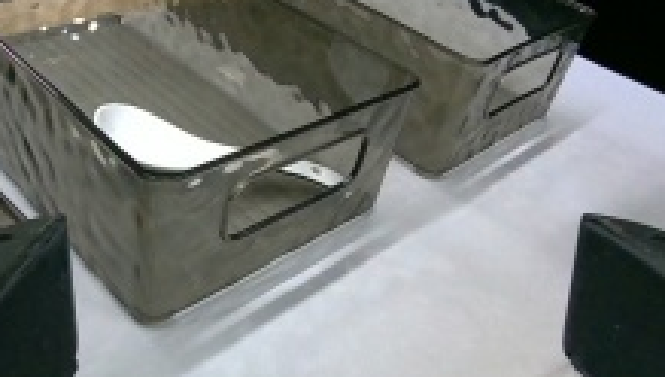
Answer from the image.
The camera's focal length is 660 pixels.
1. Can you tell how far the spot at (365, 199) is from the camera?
The spot at (365, 199) sits about 34.1 cm away.
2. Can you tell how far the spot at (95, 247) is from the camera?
The spot at (95, 247) sits about 26.3 cm away.
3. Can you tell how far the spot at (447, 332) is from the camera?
The spot at (447, 332) sits about 29.7 cm away.
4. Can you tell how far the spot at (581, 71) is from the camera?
The spot at (581, 71) sits about 56.5 cm away.
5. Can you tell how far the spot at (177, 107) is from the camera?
The spot at (177, 107) sits about 39.3 cm away.
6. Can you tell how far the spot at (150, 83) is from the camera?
The spot at (150, 83) sits about 40.9 cm away.
